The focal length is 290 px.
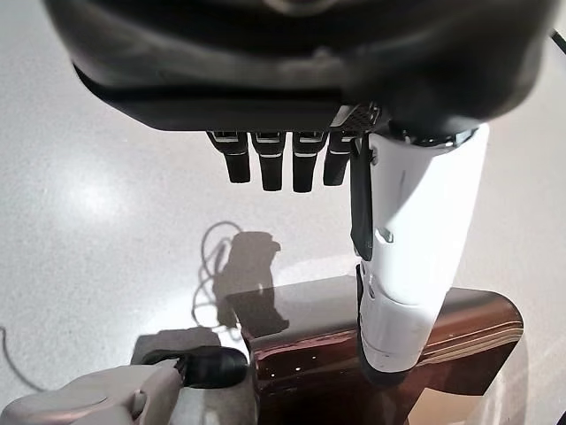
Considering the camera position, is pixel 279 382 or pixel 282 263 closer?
pixel 279 382

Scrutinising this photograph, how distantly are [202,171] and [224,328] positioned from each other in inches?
12.38

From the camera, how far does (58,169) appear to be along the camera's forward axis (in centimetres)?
54.0

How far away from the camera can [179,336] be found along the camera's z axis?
488 mm

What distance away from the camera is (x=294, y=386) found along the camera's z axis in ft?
0.654

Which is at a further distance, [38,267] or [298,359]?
[38,267]

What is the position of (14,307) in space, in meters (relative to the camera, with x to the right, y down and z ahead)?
(-0.441, 0.159, 0.454)

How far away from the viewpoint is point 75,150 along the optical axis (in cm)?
55.9

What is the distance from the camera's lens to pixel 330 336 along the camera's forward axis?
0.219 meters

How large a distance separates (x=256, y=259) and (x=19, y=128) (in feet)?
1.708

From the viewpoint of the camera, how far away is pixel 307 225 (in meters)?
0.616

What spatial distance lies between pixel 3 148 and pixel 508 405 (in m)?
1.131

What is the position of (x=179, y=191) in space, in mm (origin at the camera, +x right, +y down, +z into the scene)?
(-223, -34, 578)

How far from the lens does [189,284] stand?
20.46 inches

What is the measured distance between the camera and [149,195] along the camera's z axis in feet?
1.843

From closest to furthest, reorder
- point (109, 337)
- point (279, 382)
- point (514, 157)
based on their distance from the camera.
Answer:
point (279, 382) → point (109, 337) → point (514, 157)

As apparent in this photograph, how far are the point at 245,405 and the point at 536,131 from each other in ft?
3.830

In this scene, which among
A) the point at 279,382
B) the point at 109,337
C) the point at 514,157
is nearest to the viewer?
the point at 279,382

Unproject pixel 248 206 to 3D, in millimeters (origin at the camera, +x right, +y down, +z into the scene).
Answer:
(-88, -3, 601)

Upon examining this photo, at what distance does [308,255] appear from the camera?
592 mm

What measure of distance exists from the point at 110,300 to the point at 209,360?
19.8cm

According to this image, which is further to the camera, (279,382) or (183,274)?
(183,274)

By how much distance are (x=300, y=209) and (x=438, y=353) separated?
411 millimetres
